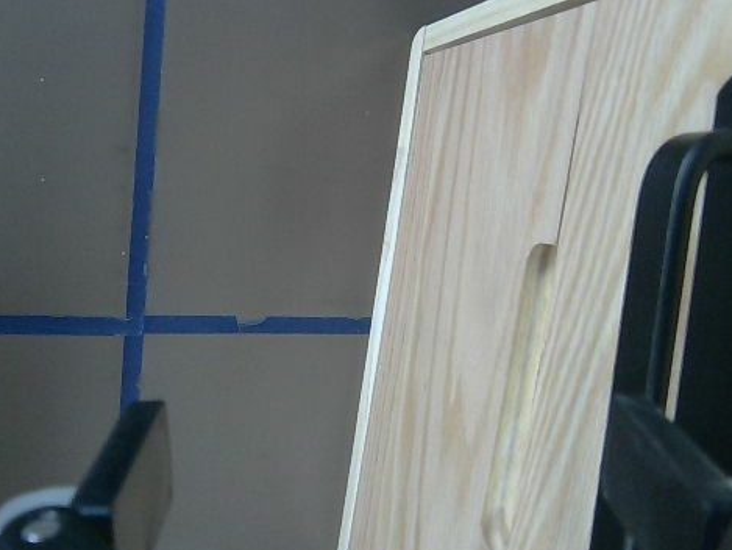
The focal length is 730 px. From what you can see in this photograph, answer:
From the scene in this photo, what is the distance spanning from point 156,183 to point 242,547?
8.35 inches

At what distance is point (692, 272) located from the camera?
198 millimetres

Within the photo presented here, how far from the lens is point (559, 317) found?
0.264 meters

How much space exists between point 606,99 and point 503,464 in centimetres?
14.5

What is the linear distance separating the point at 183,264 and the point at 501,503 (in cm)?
19.9

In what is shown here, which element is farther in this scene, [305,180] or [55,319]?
[305,180]

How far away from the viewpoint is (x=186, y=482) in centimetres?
40.3

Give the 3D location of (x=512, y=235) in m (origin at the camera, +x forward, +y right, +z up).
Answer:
(0.300, 0.060, 0.016)

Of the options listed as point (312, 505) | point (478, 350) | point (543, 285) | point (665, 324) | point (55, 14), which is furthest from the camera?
point (312, 505)

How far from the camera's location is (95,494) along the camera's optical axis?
0.111 meters

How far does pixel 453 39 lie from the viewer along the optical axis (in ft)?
1.201

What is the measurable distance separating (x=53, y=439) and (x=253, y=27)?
0.783 feet

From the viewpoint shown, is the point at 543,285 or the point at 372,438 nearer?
the point at 543,285

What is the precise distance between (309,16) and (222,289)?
155 mm

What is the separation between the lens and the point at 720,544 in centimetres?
10.8

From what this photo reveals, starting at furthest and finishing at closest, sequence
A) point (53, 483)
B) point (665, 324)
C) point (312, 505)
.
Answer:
point (312, 505) → point (53, 483) → point (665, 324)

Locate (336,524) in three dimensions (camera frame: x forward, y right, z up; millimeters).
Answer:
(441, -18, -148)

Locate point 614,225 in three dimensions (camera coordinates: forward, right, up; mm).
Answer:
(243, 81, 16)

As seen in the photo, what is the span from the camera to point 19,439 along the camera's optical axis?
0.368 meters

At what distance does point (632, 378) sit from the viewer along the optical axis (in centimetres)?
18.3

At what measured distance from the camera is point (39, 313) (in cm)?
36.2

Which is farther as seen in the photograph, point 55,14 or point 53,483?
point 53,483

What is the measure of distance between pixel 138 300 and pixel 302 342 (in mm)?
94
